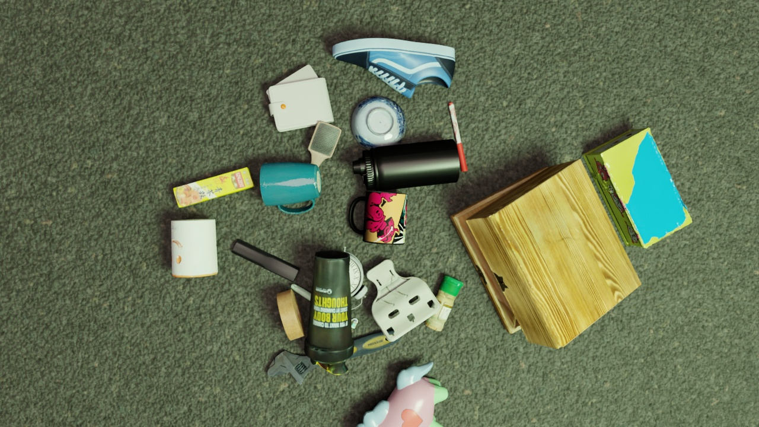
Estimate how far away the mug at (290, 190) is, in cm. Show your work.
Opposite edges: (260, 188), (321, 188)
True span ~ 11.8 cm
Apparent span = 321 - 260 = 61 px
Focal length ~ 540 px
Distance = focal length * true span / apparent span = 540 * 11.8 / 61 = 104.5 cm
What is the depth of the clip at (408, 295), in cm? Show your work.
Opposite edges: (376, 265), (416, 326)
True span ~ 14.8 cm
Apparent span = sqrt((416 - 376)**2 + (326 - 265)**2) = 73 px
Distance = focal length * true span / apparent span = 540 * 14.8 / 73 = 109.5 cm
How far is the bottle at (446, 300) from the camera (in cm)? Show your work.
Opposite edges: (454, 278), (432, 329)
True span ~ 11.3 cm
Apparent span = sqrt((454 - 432)**2 + (329 - 278)**2) = 56 px
Distance = focal length * true span / apparent span = 540 * 11.3 / 56 = 109.0 cm
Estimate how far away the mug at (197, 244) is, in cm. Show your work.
Opposite edges: (194, 219), (194, 277)
True span ~ 11.1 cm
Apparent span = 277 - 219 = 58 px
Distance = focal length * true span / apparent span = 540 * 11.1 / 58 = 103.3 cm
